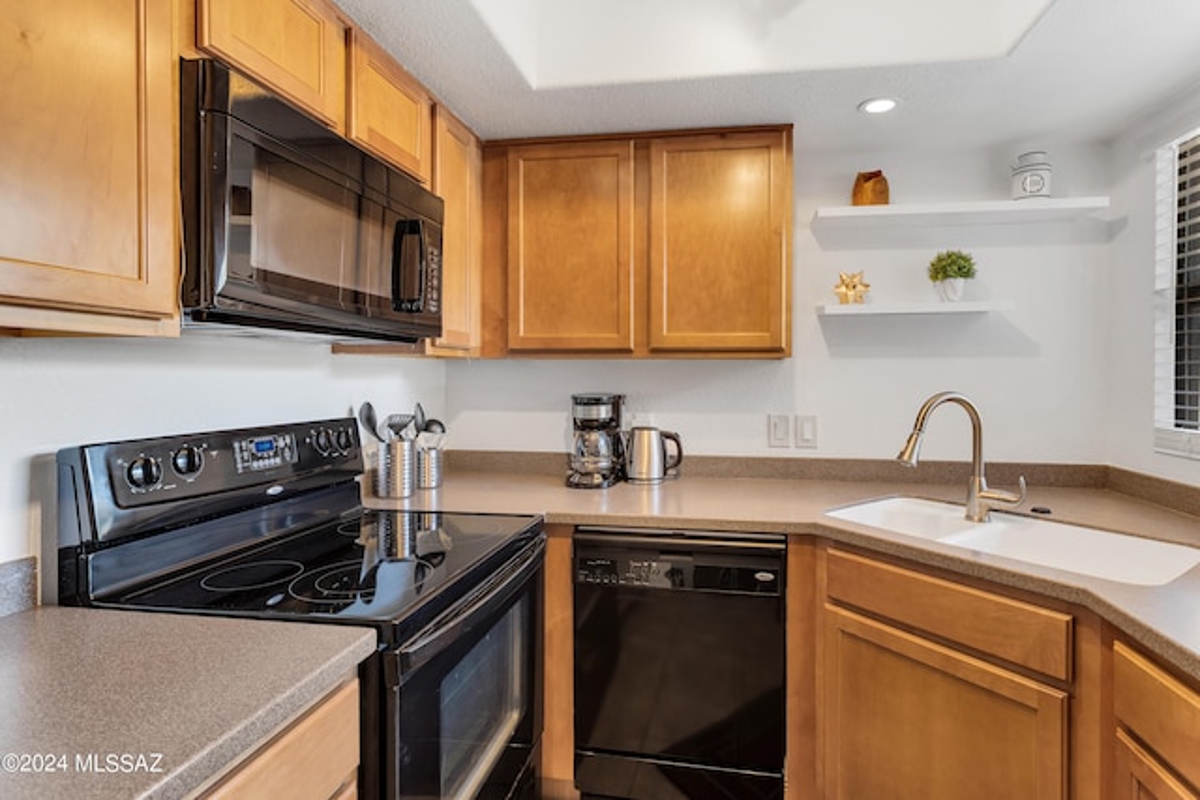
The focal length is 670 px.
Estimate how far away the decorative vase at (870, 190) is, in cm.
223.2
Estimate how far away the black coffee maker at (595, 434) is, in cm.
224.4
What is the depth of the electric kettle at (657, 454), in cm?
227.0
